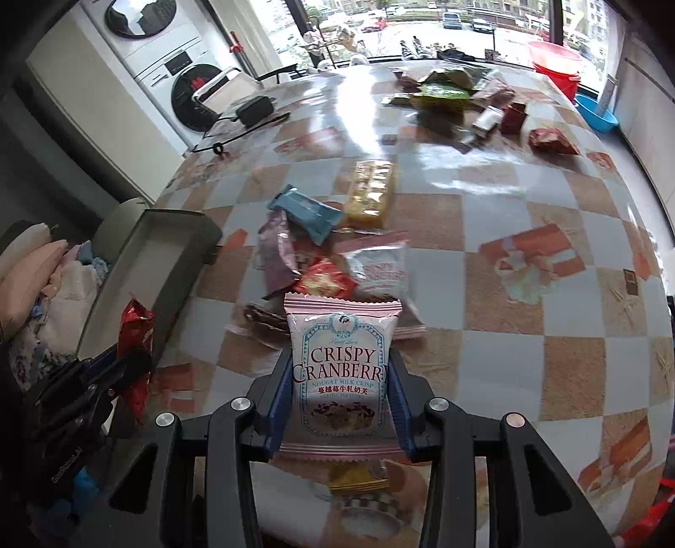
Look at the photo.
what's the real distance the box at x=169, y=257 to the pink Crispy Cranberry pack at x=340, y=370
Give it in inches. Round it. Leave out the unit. 12
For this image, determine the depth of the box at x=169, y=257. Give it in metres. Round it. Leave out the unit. 0.30
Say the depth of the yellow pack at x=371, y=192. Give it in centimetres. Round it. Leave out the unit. 22
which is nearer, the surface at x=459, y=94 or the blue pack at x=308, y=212 blue pack at x=308, y=212
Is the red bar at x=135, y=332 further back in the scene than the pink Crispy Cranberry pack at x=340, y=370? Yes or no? yes
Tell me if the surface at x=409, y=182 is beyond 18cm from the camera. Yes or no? yes
